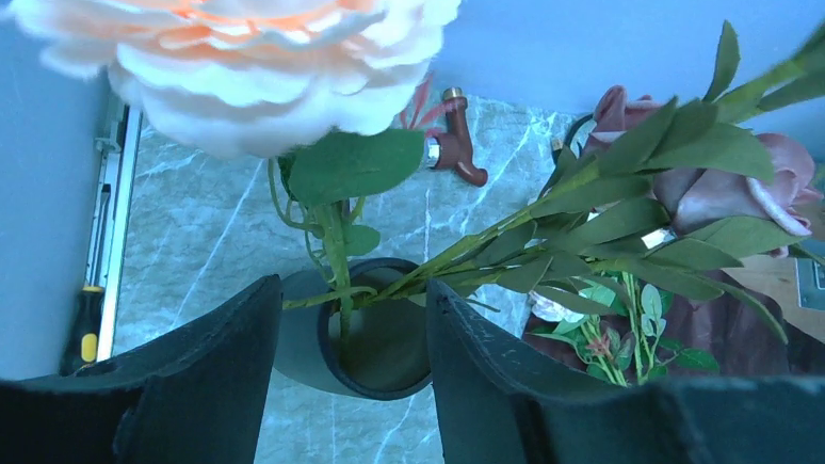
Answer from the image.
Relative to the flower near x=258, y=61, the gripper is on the right.
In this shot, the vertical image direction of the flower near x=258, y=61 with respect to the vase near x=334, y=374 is up.
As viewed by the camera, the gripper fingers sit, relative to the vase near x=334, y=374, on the right.
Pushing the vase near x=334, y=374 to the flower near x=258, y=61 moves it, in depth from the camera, closer
